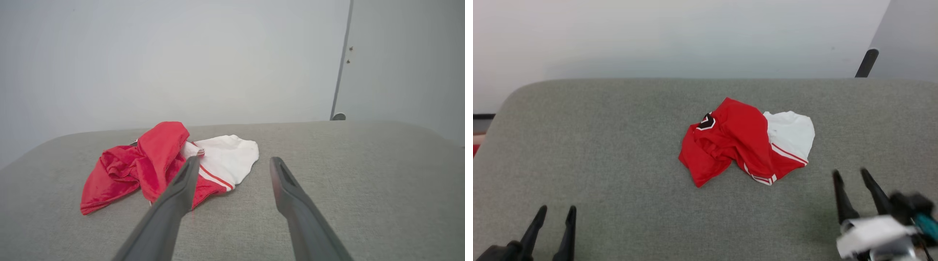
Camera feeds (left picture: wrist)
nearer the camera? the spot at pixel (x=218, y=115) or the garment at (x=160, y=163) The garment at (x=160, y=163)
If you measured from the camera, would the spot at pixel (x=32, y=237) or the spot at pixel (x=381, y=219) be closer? The spot at pixel (x=381, y=219)
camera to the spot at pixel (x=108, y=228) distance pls Approx. 24.0 cm
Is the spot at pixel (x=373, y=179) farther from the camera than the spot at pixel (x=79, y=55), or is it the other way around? The spot at pixel (x=79, y=55)
